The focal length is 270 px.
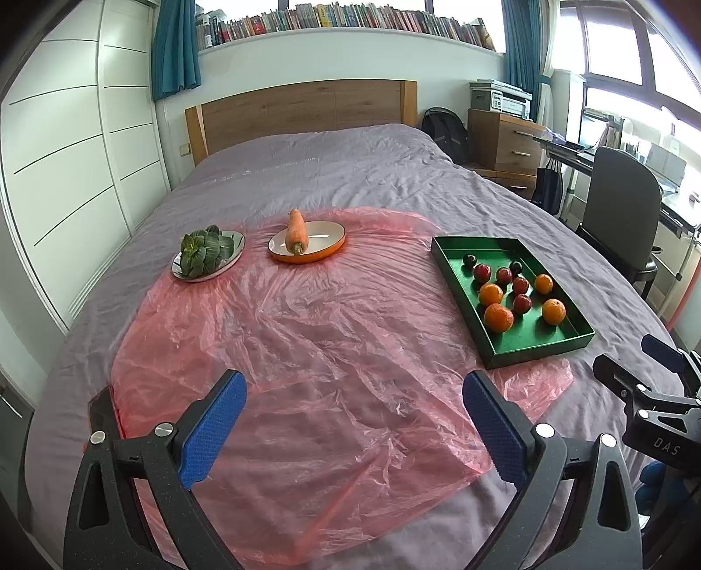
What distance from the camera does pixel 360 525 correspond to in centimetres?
18.2

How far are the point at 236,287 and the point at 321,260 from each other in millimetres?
172

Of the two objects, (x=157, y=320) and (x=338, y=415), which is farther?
(x=157, y=320)

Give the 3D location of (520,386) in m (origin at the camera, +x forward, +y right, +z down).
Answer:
(0.279, 0.215, 0.115)

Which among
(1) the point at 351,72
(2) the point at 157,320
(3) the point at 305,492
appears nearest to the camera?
(3) the point at 305,492

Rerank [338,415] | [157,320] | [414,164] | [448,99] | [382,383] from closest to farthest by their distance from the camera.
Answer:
[338,415] < [382,383] < [157,320] < [414,164] < [448,99]

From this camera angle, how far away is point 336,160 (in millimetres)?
1136

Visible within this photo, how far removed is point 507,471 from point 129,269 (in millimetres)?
823

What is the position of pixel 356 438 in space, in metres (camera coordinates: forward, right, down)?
(0.258, 0.006, 0.152)

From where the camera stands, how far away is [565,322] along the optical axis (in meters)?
0.359

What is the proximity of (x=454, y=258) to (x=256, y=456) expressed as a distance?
0.481m

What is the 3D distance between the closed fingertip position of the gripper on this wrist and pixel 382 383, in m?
0.194

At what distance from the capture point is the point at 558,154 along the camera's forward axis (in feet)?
3.542

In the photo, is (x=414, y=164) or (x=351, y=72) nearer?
(x=414, y=164)

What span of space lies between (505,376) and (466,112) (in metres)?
2.076

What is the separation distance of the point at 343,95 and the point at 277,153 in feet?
2.182

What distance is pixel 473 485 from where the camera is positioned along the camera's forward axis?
205mm

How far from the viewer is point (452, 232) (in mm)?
597

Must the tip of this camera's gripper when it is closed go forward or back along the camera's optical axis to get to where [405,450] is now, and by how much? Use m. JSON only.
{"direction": "forward", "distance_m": 0.111}

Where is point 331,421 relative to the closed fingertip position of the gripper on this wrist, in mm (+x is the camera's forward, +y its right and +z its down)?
(146, -22, 105)

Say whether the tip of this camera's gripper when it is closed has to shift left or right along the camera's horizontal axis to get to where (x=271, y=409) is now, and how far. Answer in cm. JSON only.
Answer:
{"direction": "left", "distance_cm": 9.4}

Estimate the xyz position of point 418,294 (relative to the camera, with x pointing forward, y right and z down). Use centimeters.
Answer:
(42.1, 10.7, -0.1)

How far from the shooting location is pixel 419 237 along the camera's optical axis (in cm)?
56.1

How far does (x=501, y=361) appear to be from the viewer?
1.000 feet

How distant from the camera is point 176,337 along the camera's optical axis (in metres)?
0.360

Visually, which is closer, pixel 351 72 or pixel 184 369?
pixel 184 369

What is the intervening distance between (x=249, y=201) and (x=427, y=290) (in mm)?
662
